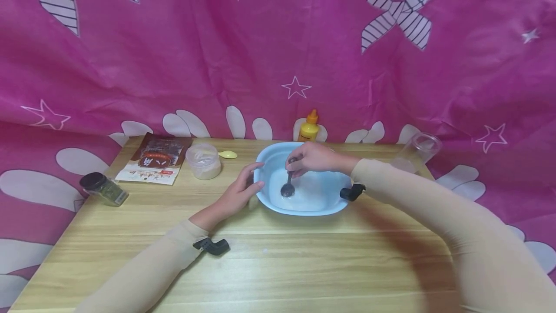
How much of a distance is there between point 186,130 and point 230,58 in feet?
1.027

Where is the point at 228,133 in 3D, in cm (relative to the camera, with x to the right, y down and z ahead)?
(-18.6, -8.4, 68.3)

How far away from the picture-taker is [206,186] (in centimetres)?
57.6

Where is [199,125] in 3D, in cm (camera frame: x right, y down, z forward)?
(-27.0, -11.1, 65.0)

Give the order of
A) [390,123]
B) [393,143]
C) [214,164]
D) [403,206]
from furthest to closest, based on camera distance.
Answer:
[393,143] → [390,123] → [214,164] → [403,206]

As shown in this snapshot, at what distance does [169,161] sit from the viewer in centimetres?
60.2

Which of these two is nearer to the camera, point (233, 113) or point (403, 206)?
point (403, 206)

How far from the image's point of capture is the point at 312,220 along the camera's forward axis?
1.756ft

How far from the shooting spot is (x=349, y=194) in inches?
17.33

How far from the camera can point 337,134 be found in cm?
70.6

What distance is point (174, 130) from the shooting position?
2.096 ft

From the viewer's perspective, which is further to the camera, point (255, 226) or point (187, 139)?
point (187, 139)

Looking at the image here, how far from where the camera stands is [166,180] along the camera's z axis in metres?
0.561

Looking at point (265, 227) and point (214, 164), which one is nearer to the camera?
point (265, 227)

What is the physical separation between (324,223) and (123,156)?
620 mm

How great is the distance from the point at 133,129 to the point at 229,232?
434 mm

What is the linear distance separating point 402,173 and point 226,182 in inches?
17.74

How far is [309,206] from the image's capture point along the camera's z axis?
0.557 metres

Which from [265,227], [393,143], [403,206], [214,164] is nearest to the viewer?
[403,206]

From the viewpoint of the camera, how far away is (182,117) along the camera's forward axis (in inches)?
24.12

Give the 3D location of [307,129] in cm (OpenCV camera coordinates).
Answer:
(7.5, -9.3, 62.7)

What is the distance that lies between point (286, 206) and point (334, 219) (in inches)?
5.31

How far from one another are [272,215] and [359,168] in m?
0.271
